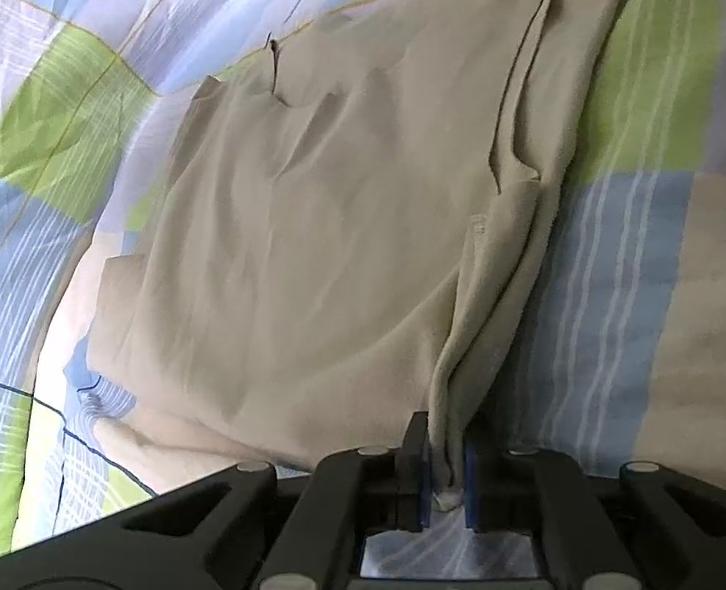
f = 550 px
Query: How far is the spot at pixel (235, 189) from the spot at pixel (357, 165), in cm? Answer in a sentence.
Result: distance from the spot at pixel (235, 189) to the spot at pixel (357, 165) is roughly 9.8 cm
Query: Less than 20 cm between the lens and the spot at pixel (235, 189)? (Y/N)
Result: N.
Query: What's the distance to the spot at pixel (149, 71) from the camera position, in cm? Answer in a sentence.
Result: The spot at pixel (149, 71) has a depth from the camera of 52.8 cm.
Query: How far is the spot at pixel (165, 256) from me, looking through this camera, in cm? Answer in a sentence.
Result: The spot at pixel (165, 256) lies at roughly 31.2 cm from the camera.
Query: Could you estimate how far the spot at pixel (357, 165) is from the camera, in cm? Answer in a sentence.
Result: The camera depth at the spot at pixel (357, 165) is 22.7 cm.
